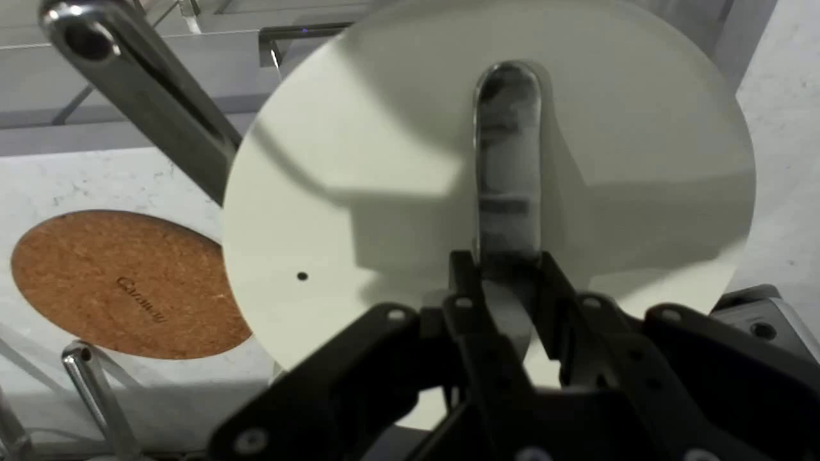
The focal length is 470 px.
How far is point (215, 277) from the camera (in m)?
0.36
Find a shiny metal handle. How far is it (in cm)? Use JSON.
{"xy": [106, 40], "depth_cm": 12.2}
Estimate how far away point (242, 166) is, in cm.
15.7
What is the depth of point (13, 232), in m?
0.34
